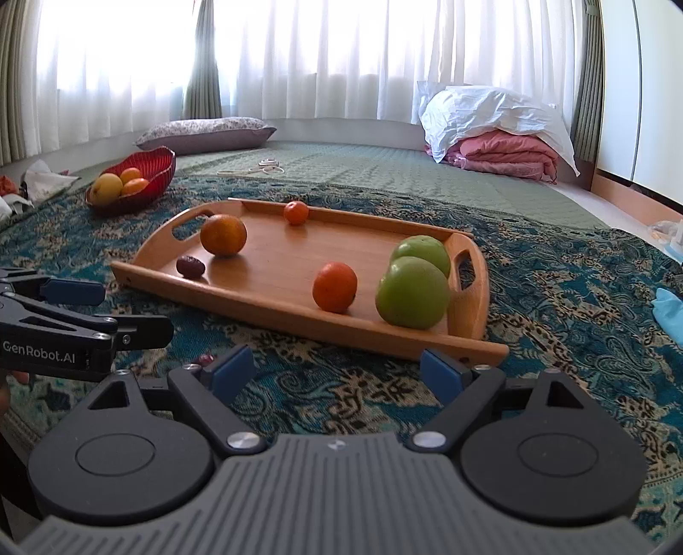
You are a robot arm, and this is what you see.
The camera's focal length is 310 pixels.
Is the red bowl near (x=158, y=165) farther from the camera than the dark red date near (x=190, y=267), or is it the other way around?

red bowl

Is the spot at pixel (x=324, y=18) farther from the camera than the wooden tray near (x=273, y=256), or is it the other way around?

spot at pixel (x=324, y=18)

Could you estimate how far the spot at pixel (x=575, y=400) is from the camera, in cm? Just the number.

6.3

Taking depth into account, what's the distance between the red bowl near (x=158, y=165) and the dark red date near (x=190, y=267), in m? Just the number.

0.492

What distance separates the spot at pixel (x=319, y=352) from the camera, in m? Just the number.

0.233

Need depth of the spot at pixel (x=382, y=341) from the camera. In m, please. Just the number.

0.222

